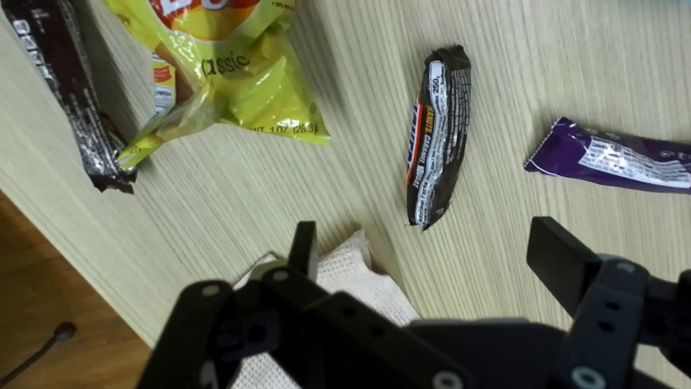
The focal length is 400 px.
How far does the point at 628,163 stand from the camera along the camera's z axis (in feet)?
0.840

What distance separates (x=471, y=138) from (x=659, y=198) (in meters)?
0.152

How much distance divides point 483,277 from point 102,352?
1763mm

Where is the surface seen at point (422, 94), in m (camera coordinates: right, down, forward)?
(0.046, -0.062, 0.246)

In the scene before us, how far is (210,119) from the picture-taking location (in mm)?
204

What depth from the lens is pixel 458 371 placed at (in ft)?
0.240

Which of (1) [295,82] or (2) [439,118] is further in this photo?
(2) [439,118]

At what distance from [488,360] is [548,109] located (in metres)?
0.232

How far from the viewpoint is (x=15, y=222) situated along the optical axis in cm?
131.6

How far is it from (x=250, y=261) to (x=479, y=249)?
0.196m

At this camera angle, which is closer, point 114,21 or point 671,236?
point 114,21

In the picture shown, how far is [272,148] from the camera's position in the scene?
294 mm

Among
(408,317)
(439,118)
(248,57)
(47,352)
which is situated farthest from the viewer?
(47,352)

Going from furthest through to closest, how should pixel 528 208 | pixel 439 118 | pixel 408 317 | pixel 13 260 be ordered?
pixel 13 260, pixel 408 317, pixel 528 208, pixel 439 118

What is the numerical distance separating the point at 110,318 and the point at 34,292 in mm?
282

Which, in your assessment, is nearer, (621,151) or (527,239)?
(621,151)

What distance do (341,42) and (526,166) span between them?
6.22 inches

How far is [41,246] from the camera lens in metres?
1.357

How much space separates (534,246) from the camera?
157mm

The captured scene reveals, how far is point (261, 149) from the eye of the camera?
29.5cm

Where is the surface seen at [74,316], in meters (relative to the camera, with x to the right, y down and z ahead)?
(-1.043, 0.466, 1.508)

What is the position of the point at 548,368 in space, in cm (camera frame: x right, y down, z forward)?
(4.2, 3.6, 8.3)

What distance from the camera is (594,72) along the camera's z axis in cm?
25.6
